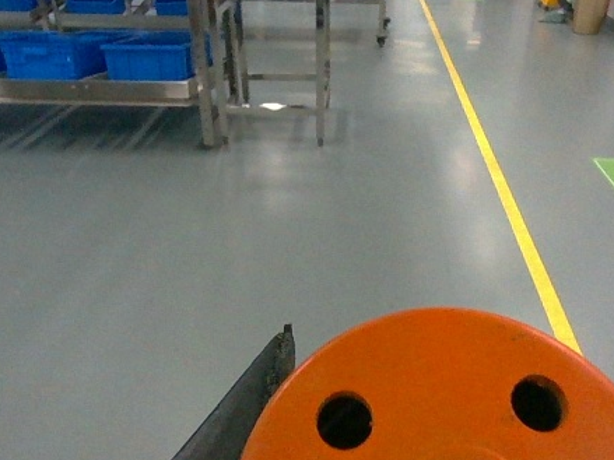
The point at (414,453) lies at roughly 0.07 meters from the camera.
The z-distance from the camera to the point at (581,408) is 0.07 meters.
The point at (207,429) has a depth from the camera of 0.08 meters.
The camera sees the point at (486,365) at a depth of 0.07 meters.
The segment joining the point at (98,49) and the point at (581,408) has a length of 2.98 meters.
